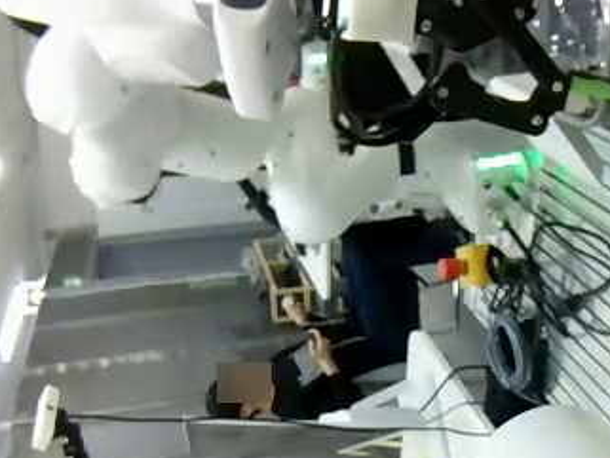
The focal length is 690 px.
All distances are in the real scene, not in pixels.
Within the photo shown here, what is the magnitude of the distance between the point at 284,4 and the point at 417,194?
829mm

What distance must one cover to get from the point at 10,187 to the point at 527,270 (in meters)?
4.51

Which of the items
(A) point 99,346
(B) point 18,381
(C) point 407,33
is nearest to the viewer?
(C) point 407,33

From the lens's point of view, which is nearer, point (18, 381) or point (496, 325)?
point (496, 325)

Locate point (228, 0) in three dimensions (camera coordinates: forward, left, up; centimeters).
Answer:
(28.3, 3.4, 9.6)

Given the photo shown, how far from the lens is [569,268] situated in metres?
0.94

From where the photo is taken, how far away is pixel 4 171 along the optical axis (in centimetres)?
464.5

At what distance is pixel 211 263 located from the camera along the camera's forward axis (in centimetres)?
570.3

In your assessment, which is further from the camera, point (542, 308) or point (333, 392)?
point (333, 392)

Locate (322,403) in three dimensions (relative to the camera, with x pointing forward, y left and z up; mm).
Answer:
(2598, -58, -662)

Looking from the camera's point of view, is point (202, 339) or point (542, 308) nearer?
point (542, 308)

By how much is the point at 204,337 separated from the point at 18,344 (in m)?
1.25

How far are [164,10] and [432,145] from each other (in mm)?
750

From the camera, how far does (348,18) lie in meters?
0.24

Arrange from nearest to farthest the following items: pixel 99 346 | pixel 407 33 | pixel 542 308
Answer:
pixel 407 33 < pixel 542 308 < pixel 99 346

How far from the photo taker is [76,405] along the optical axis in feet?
12.67

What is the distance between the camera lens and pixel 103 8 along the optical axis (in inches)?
13.56

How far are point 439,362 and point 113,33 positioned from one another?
0.95 meters

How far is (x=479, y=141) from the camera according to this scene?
103.8 centimetres

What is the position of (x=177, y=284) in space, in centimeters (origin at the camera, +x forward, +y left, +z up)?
(528.2, 98.0, -40.2)

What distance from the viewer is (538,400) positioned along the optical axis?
104.2 centimetres

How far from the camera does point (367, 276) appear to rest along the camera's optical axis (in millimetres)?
2343

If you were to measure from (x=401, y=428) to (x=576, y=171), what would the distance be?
1.514 feet
